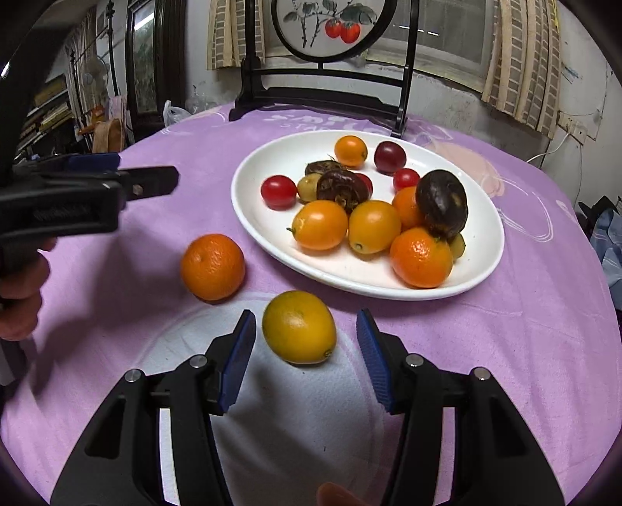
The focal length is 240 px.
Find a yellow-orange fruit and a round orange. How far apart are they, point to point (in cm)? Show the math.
Yellow-orange fruit: pixel (298, 326), depth ≈ 10.9 cm
Round orange: pixel (213, 267), depth ≈ 13.6 cm
Gap across the image ≈ 5.9 cm
Depth gap = 13.6 - 10.9 = 2.7 cm
Straight-line distance = √(gap across the image² + depth gap²) = √(5.9² + 2.7²) = 6.5 cm
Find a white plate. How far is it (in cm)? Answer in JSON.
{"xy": [486, 241], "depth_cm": 16.4}
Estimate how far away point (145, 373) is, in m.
0.111
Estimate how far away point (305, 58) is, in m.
0.362
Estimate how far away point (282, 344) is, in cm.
10.9
